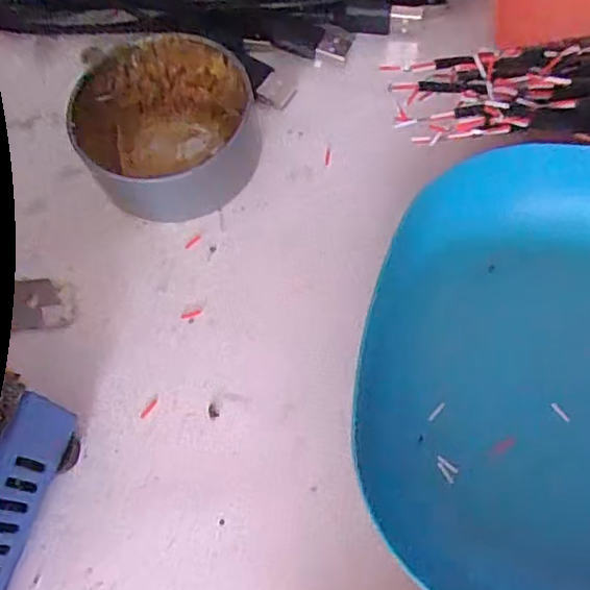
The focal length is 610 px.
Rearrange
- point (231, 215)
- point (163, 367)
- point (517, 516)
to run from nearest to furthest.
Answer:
point (517, 516) < point (163, 367) < point (231, 215)

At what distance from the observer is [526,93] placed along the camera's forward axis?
18.2cm

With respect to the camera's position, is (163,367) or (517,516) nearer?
(517,516)

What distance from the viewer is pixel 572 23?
9.95 inches

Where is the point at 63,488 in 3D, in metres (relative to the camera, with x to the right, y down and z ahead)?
(-0.072, 0.060, 0.190)

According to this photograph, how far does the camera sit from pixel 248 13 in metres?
0.25

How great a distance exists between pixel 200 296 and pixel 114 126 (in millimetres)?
76

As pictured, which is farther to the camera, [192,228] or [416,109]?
[192,228]

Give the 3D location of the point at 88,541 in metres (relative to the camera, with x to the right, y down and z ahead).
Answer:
(-0.062, 0.074, 0.183)

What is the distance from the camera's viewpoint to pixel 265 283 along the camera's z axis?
21.3cm

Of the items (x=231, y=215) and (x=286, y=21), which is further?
(x=286, y=21)

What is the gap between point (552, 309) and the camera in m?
0.20

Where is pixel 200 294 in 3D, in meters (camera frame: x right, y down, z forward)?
(-0.033, 0.000, 0.212)

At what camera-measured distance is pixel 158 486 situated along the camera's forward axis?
0.19 m

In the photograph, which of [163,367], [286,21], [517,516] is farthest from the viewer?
[286,21]

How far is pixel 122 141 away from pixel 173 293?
0.214 ft

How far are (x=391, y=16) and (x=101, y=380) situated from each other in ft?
0.58

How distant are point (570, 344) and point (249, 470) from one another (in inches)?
4.25

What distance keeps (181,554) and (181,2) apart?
210 millimetres

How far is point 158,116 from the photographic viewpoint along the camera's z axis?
0.24m

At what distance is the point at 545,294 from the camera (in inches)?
7.71

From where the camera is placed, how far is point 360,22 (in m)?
0.25

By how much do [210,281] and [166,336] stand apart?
2.4cm
